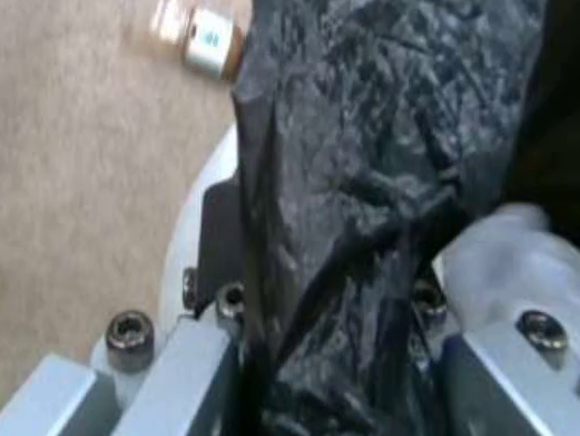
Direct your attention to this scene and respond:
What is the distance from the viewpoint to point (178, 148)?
59.1cm

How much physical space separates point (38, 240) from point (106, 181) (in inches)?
3.24

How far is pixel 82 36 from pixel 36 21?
0.176 ft

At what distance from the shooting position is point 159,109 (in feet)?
1.986

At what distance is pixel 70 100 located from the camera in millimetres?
570

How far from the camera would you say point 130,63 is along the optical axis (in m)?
0.620

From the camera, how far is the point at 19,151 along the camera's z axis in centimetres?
52.4

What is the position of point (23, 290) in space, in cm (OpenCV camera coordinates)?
(-23.8, 4.8, 47.0)

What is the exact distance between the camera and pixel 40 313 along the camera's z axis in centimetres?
46.8

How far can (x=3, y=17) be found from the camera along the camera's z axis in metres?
0.585

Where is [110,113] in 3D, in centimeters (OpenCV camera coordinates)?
(-19.7, -8.6, 58.1)

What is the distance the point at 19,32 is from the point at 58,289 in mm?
248

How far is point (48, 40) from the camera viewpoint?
0.593 meters

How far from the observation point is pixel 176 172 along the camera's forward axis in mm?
577

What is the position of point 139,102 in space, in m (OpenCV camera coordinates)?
(-0.170, -0.098, 0.600)
